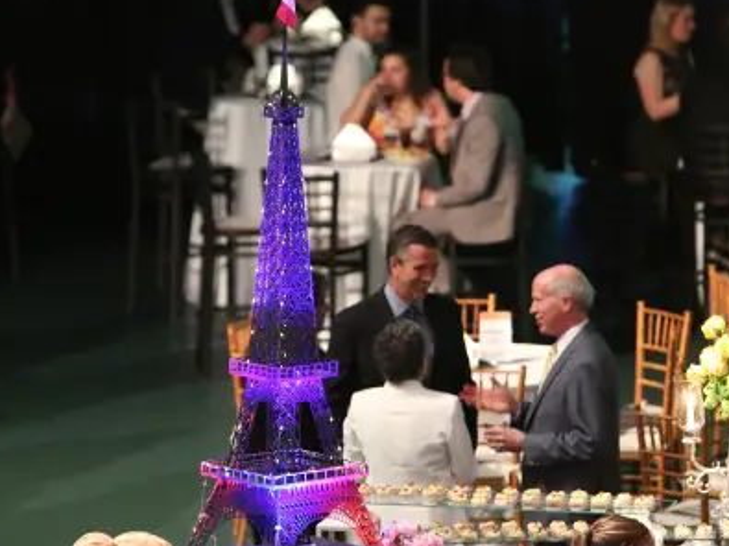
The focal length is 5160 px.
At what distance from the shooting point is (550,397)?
15.5m

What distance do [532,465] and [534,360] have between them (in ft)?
11.8

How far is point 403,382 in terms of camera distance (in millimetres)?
15046

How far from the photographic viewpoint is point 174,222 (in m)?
28.4

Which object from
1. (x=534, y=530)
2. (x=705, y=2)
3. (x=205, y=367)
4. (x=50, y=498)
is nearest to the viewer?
(x=534, y=530)

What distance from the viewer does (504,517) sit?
14.7m

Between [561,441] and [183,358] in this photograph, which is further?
[183,358]

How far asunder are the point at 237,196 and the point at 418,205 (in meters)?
2.38

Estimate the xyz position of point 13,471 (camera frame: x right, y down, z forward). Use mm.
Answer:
(-1464, 828, 21524)

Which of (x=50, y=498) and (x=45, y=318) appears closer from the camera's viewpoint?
(x=50, y=498)

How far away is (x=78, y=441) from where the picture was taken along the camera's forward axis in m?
22.6

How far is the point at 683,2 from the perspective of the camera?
92.5 ft

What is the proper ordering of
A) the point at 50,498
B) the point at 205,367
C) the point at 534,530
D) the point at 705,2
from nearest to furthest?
the point at 534,530, the point at 50,498, the point at 205,367, the point at 705,2

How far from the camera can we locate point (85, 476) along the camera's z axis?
21340 millimetres

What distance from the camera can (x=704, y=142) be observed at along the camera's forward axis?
26640 millimetres

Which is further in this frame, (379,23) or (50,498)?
(379,23)

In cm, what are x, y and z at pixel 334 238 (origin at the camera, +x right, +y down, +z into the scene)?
(-14, -16, 2464)

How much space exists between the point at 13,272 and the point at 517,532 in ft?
55.9

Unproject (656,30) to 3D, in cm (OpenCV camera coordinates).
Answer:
(161, -134, 2844)

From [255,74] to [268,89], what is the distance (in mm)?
1994

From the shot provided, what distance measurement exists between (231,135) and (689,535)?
14094 mm

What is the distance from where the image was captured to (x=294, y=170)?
11409mm

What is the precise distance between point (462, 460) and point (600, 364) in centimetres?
60
